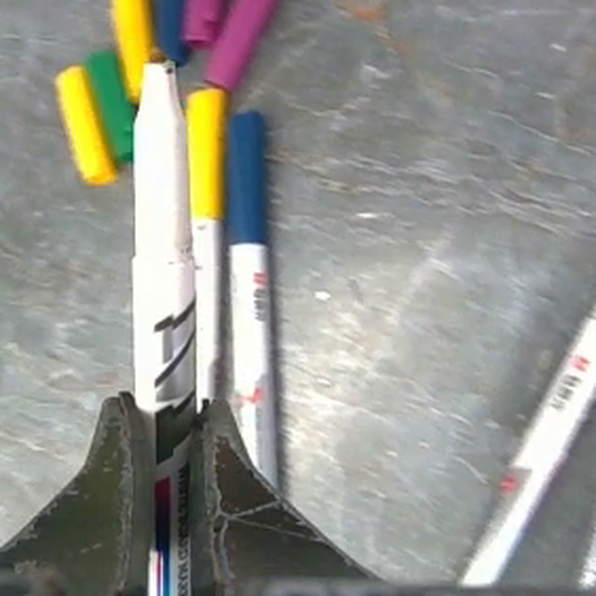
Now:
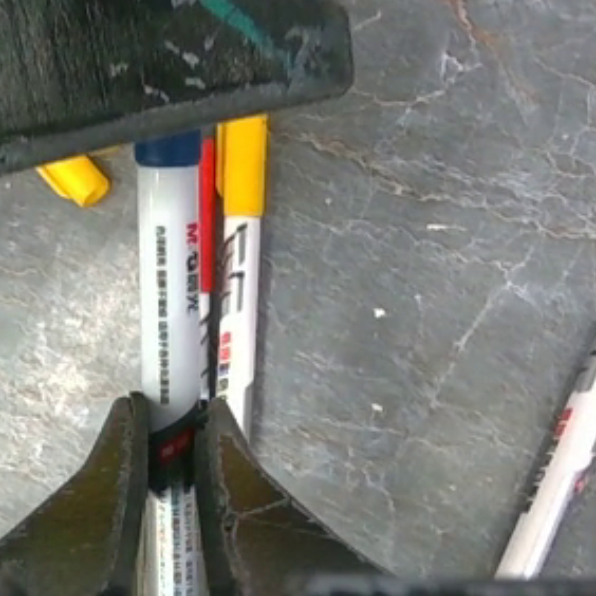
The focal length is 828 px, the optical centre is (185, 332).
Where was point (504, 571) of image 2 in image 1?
[433, 529]
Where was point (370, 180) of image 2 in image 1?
[310, 180]
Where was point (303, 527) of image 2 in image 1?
on the gripper
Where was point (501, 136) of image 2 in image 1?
[419, 129]
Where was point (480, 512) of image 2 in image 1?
[418, 476]
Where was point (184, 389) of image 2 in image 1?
moved
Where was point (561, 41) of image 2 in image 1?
[465, 40]
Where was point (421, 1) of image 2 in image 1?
[346, 24]
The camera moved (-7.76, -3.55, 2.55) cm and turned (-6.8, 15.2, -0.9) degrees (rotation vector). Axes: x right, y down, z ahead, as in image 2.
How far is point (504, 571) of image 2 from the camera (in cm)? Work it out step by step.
Match in image 1: (433, 529)
Lens distortion: small
Corrected for the turn = (433, 529) rotated by (6.8, -15.2, 0.9) degrees = (201, 423)
Parallax in x = 201 − 504 = -303 px
Pixels from centre = 201 − 185 = 16 px
Depth = (focal length × move right − pixels from centre × move ahead) / parallax = (828 × (-7.76) − 16 × 2.55) / (-303) = (-6425.28 − 40.8) / (-303) = -6466.08 / (-303) = 21.3 cm
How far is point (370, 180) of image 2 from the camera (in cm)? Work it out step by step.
Match in image 1: (310, 180)
Lens distortion: small
Corrected for the turn = (310, 180) rotated by (6.8, -15.2, 0.9) degrees = (92, 76)
Parallax in x = 92 − 370 = -278 px
Pixels from centre = 92 − 185 = -93 px
Depth = (focal length × move right − pixels from centre × move ahead) / parallax = (828 × (-7.76) − (-93) × 2.55) / (-278) = (-6425.28 − (-237.15)) / (-278) = -6188.13 / (-278) = 22.3 cm
